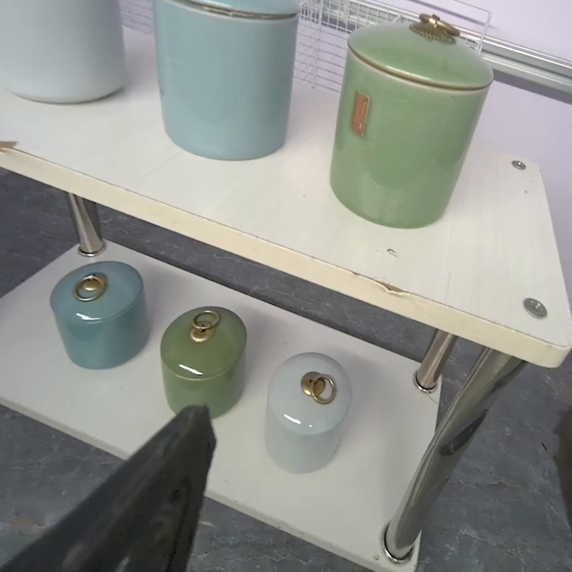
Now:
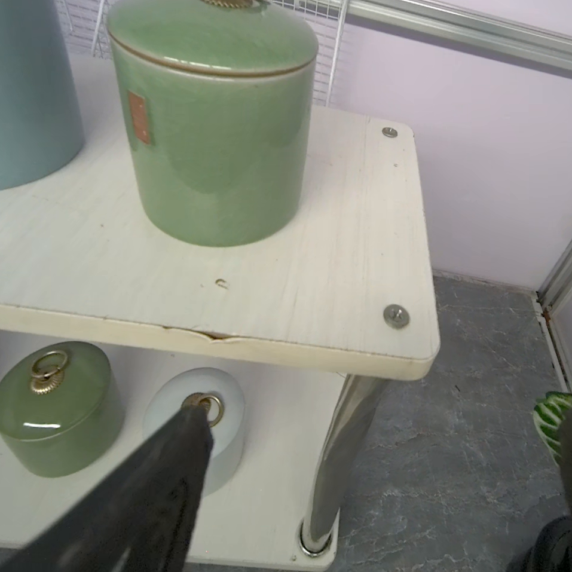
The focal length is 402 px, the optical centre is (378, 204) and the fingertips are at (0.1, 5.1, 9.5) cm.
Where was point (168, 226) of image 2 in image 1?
[351, 204]
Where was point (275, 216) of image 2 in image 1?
[433, 209]
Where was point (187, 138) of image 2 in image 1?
[393, 132]
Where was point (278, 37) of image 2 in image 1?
[467, 64]
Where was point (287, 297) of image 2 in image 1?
[443, 273]
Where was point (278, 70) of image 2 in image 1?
[470, 87]
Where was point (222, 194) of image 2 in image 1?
[400, 183]
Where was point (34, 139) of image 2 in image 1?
[262, 129]
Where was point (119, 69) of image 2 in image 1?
[352, 76]
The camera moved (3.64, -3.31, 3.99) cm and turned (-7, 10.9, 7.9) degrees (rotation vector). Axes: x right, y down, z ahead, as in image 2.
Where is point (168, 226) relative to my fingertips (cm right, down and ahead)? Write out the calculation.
Same point in image 1: (351, 204)
Lens distortion: small
Without the rotation = (351, 204) rotated by (7, -10.9, -7.9) degrees = (269, 163)
Disparity in x = 269 - 168 = 101 px
Pixels from centre = 269 - 378 = -109 px
Depth = (focal length * move right - pixels from centre * move ahead) / disparity = (402 * 3.64 - (-109) * 3.99) / 101 = (1463.28 - (-434.91)) / 101 = 1898.19 / 101 = 18.8 cm
Right of the camera = (x - centre x) * depth / focal length = (168 - 378) * 18.8 / 402 = -9.8 cm
Down from the camera = (y - centre y) * depth / focal length = (226 - 204) * 18.8 / 402 = 1.0 cm
Offset = (right, down, depth) - fingertips = (-9.8, 1.0, 18.8) - (0.1, 5.1, 9.5) = (-9.9, -4.1, 9.3) cm
Between the fingers? no
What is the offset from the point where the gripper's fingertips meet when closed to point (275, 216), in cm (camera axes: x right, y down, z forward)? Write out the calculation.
Same point in image 1: (433, 209)
Lens distortion: small
Without the rotation = (433, 209) rotated by (7, -10.9, -7.9) degrees = (353, 158)
Disparity in x = 353 - 275 = 78 px
Pixels from centre = 353 - 378 = -25 px
Depth = (focal length * move right - pixels from centre * move ahead) / disparity = (402 * 3.64 - (-25) * 3.99) / 78 = (1463.28 - (-99.75)) / 78 = 1563.03 / 78 = 20.0 cm
Right of the camera = (x - centre x) * depth / focal length = (275 - 378) * 20.0 / 402 = -5.1 cm
Down from the camera = (y - centre y) * depth / focal length = (216 - 204) * 20.0 / 402 = 0.6 cm
Offset = (right, down, depth) - fingertips = (-5.1, 0.6, 20.0) - (0.1, 5.1, 9.5) = (-5.2, -4.5, 10.5) cm
Between the fingers? no
